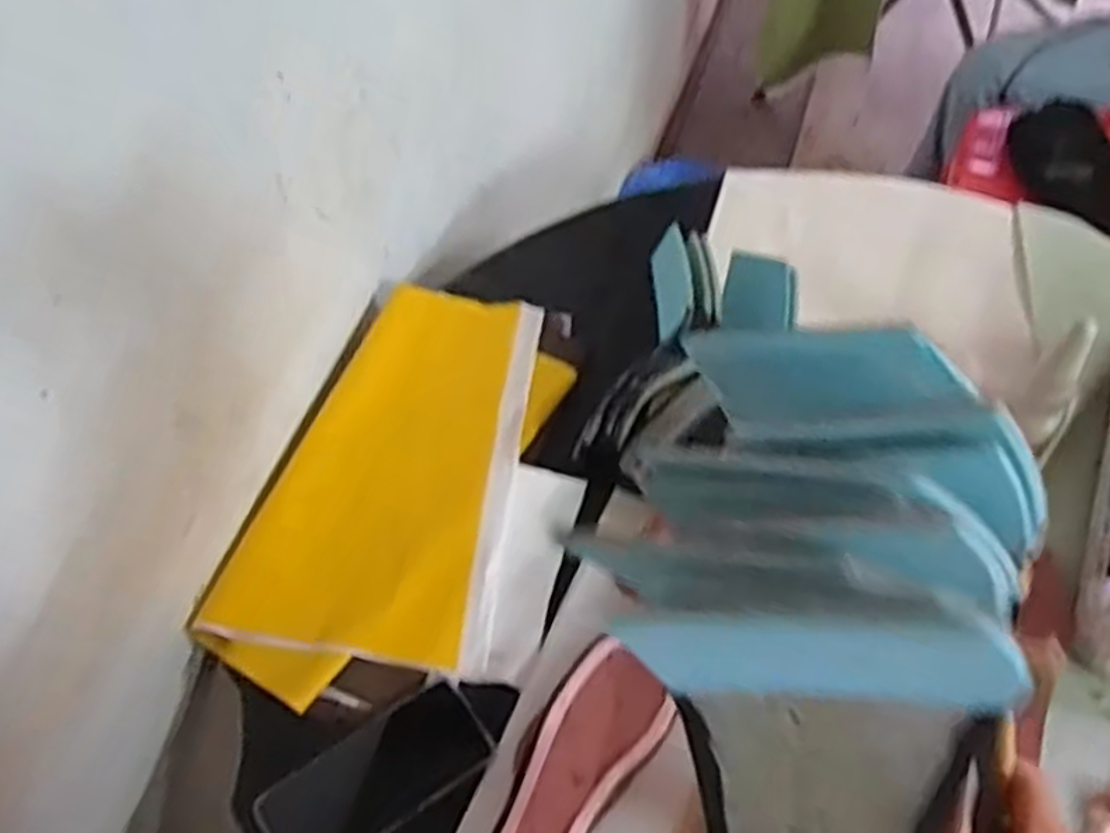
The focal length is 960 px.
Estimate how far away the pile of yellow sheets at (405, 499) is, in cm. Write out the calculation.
Endpoints: (536, 305), (297, 712)
Physical size ≈ 40.5 cm
Apparent size = √((536 - 297)² + (712 - 305)²) = 472 px
Depth = focal length · physical size / apparent size = 960 · 40.5 / 472 = 82.4 cm
